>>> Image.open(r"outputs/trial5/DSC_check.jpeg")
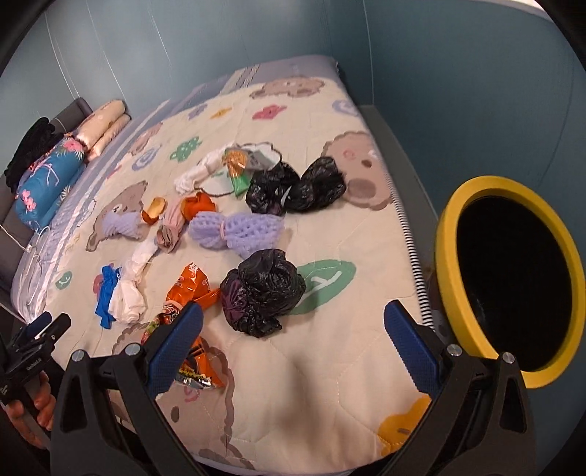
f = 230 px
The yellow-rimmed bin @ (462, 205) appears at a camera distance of 204 millimeters.
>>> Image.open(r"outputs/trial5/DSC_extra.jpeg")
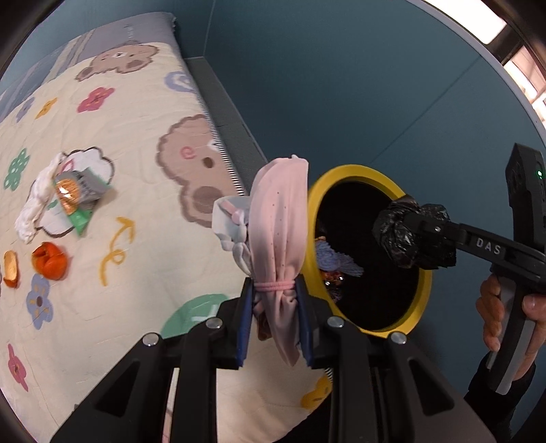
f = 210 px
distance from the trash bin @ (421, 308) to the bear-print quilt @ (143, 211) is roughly 430 millimeters
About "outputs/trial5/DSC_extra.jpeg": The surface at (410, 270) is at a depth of 331 millimeters.
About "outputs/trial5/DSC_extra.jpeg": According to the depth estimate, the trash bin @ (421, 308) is 263 millimeters from the camera.
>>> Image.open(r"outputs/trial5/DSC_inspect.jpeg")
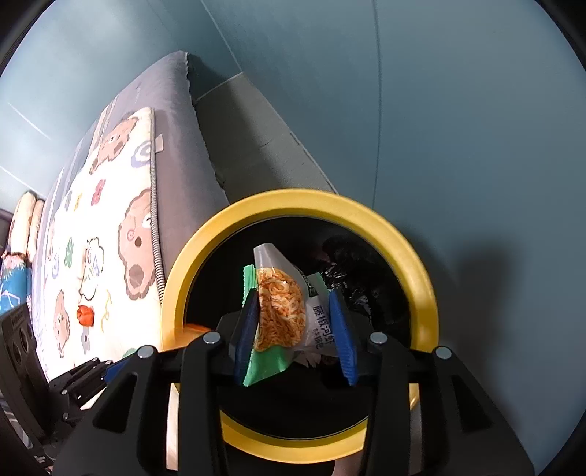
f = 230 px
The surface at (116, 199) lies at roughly 363 millimeters from the camera.
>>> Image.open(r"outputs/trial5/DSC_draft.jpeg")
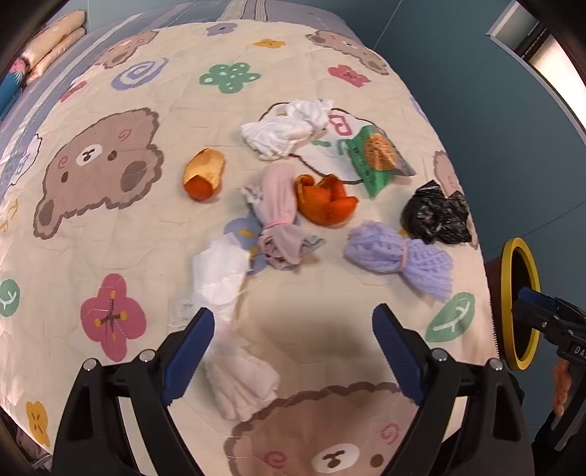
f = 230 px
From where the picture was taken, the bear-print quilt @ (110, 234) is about 182 millimeters away.
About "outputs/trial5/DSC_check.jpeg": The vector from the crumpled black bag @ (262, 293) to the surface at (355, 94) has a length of 1782 millimeters.
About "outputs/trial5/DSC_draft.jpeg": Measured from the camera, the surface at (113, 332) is 151 millimeters away.
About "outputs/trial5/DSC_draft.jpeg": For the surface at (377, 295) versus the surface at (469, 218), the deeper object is the surface at (469, 218).
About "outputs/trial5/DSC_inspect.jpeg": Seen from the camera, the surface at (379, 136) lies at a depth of 287 millimeters.
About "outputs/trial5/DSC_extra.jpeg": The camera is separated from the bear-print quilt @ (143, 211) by 217 millimeters.
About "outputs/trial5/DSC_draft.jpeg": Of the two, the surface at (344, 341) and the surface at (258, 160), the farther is the surface at (258, 160).
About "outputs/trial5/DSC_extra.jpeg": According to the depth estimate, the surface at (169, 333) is 184 millimeters from the camera.
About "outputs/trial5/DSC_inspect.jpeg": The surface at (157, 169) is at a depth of 388 millimeters.
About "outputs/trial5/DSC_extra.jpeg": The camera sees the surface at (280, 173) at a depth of 117 millimeters.
